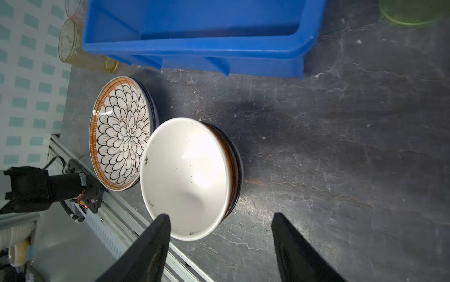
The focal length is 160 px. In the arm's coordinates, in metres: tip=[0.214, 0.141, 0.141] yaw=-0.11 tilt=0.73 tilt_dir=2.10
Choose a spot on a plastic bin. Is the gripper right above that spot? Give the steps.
Plastic bin: at (255, 37)
Spot straight below the gripper: (266, 183)
Offset right in the picture ≈ 0.017 m, after correcting for the viewing angle (in raw pixels, the point is left of the landing spot)
Offset up in the picture ≈ 0.125 m
Picture right, in the arm's axes = (cos(yaw), sin(yaw)) = (cos(-0.11), sin(-0.11)) = (0.994, -0.110)
Picture up, in the arm's axes = (-sin(yaw), cos(yaw)) = (0.110, 0.994)
Move = offset right * picture right + offset up * picture up = 0.017 * (0.994, -0.110) + 0.125 * (0.110, 0.994) = (0.031, 0.122) m
Target = tip + move = (0.214, 0.141) + (0.031, 0.122) = (0.245, 0.263) m
Length of the move = sqrt(0.031^2 + 0.122^2) = 0.126 m
Lined up (within 0.02 m)? 0.126 >= 0.02, so no
